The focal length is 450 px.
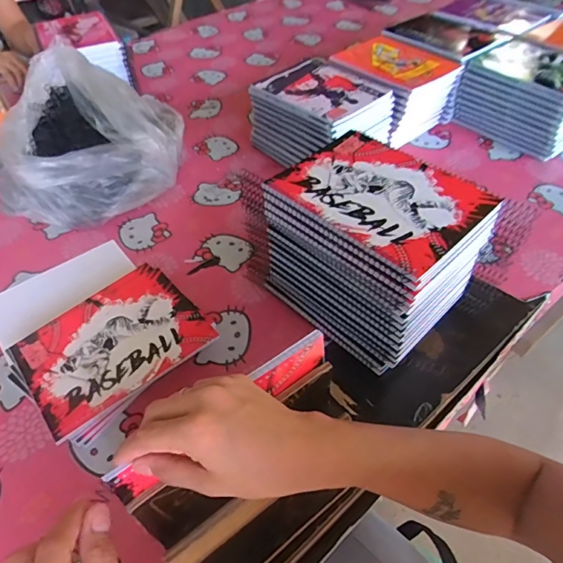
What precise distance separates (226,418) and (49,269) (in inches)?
20.00

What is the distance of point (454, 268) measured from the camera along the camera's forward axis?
19.05 inches

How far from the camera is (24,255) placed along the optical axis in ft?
2.288

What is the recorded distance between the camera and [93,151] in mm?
651

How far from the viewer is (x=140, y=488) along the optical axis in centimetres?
33.7

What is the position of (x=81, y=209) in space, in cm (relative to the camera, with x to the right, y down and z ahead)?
(-30.7, -11.0, 68.7)

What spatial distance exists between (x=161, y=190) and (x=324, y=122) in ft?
0.970

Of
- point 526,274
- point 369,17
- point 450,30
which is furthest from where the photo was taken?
point 369,17

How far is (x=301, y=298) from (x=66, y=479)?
0.329m

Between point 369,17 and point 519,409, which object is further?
point 519,409

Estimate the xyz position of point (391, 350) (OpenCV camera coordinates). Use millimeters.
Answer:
(123, 77, 498)

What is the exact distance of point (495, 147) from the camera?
34.73 inches

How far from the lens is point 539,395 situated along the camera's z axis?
1580mm

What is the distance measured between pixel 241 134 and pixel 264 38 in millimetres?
547

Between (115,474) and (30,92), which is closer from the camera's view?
(115,474)

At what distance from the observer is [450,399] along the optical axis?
0.525 metres

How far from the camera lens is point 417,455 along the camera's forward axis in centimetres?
34.9

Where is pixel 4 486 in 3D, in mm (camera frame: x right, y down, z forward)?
(-288, 213, 467)

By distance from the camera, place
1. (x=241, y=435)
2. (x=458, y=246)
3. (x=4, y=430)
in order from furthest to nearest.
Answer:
1. (x=4, y=430)
2. (x=458, y=246)
3. (x=241, y=435)

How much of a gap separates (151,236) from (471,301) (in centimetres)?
48.4

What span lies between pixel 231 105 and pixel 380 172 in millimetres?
597

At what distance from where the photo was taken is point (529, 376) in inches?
61.41

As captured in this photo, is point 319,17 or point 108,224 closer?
point 108,224
